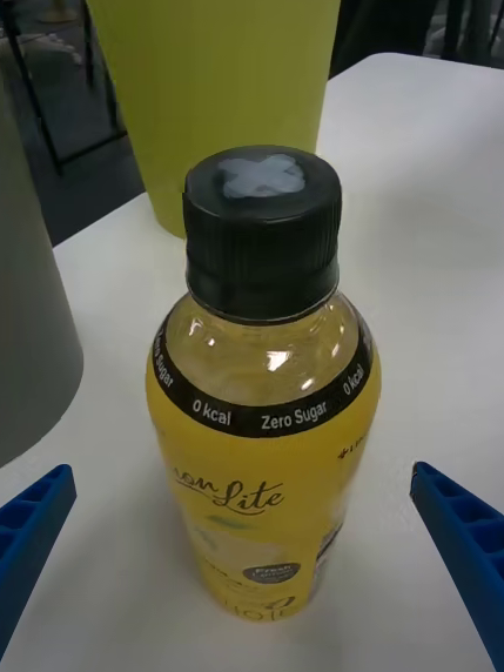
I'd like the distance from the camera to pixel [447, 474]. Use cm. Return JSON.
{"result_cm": 26.3}
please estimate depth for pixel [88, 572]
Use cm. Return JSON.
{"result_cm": 23.0}
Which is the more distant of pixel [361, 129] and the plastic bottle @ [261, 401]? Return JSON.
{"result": "pixel [361, 129]"}
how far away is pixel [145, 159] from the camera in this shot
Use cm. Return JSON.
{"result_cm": 39.3}
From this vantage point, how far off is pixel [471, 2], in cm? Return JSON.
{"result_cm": 110.2}
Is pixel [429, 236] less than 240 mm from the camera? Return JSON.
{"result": false}
